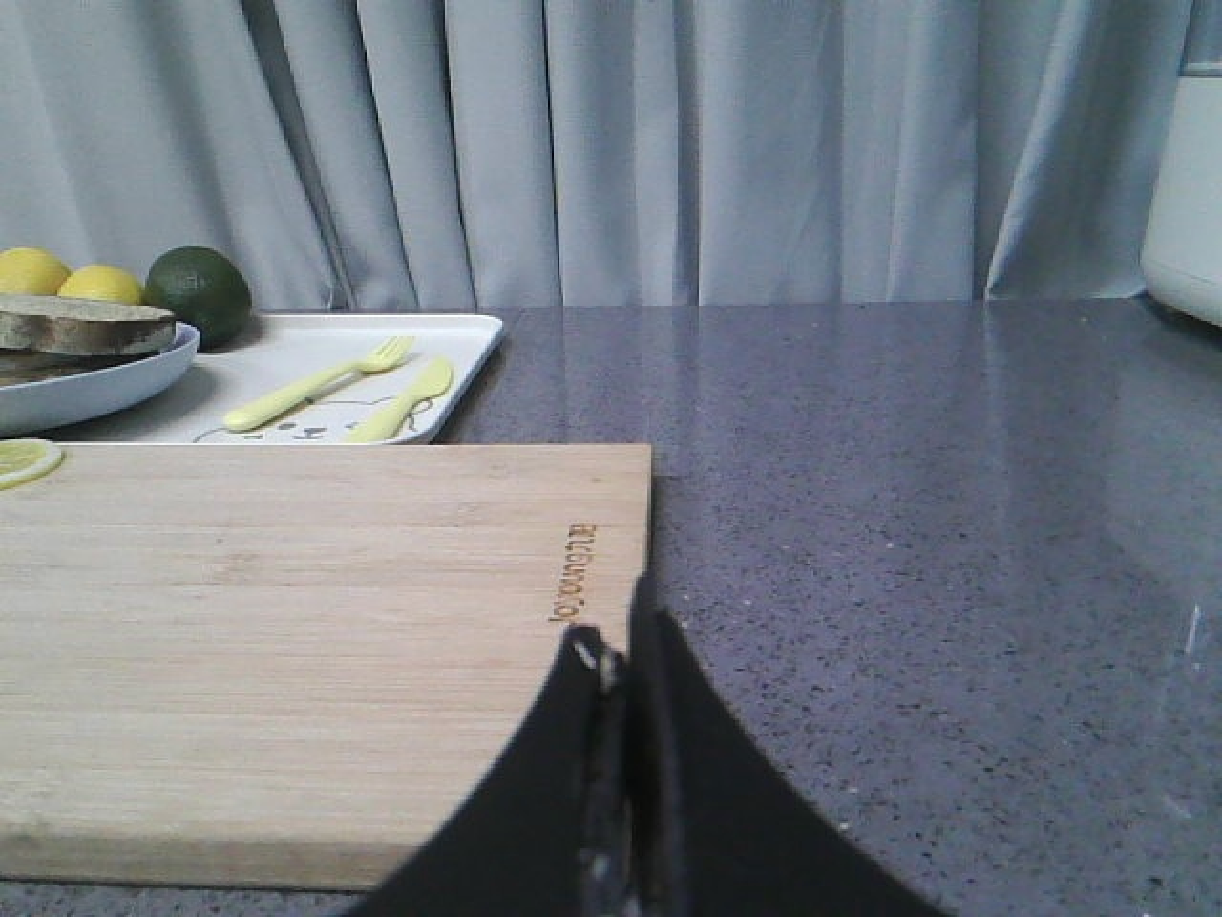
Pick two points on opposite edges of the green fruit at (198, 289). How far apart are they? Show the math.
Actual size ≈ 7.3 cm
Endpoints: (157, 258), (245, 324)
Size in pixels = √((245 - 157)² + (324 - 258)²) = 110 px
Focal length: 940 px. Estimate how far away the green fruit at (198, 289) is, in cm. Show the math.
Depth = focal length × actual size / size in pixels = 940 × 7.3 / 110 = 62.4 cm
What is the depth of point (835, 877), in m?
0.064
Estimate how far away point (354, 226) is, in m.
0.765
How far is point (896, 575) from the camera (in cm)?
34.7
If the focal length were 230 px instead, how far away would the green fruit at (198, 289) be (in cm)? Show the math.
Depth = focal length × actual size / size in pixels = 230 × 7.3 / 110 = 15.3 cm
